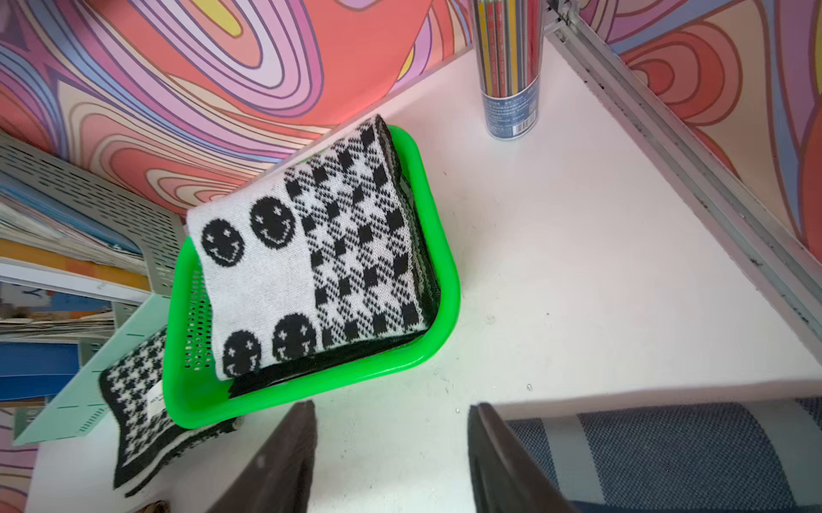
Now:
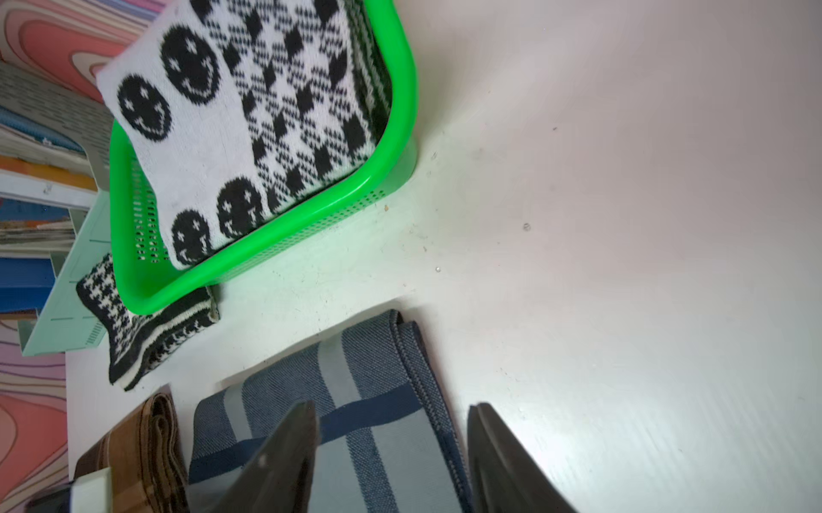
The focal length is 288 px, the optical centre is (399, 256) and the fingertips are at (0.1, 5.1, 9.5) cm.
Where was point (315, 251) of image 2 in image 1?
[359, 387]
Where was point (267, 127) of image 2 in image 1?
[332, 282]
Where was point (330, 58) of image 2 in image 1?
[395, 255]
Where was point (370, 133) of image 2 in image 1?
[422, 317]
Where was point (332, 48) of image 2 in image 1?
[397, 249]
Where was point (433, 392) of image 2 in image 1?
out of view
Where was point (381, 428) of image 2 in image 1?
out of view
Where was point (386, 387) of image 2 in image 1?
out of view
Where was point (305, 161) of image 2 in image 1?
[363, 319]
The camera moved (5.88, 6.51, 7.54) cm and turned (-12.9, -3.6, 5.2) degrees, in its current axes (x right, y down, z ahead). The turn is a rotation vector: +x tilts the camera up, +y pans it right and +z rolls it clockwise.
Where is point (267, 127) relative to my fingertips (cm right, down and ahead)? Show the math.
Match in image 1: (332, 282)
Lens distortion: small, but non-square pixels can throw off triangulation
Depth ≈ 24.7 cm
Right of the camera ≈ -11.3 cm
Down from the camera ≈ -10.3 cm
From the fingertips = (right, down, depth) - fingertips = (-11.3, -10.3, 24.7) - (0.1, 5.1, 9.5) = (-11.4, -15.4, 15.2) cm
Between the fingers? no
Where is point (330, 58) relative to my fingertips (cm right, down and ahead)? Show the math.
Match in image 1: (395, 255)
Lens distortion: small, but non-square pixels can throw off triangulation
Depth ≈ 20.2 cm
Right of the camera ≈ -4.8 cm
Down from the camera ≈ -13.0 cm
From the fingertips = (right, down, depth) - fingertips = (-4.8, -13.0, 20.2) - (0.1, 5.1, 9.5) = (-4.9, -18.1, 10.7) cm
Between the fingers? no
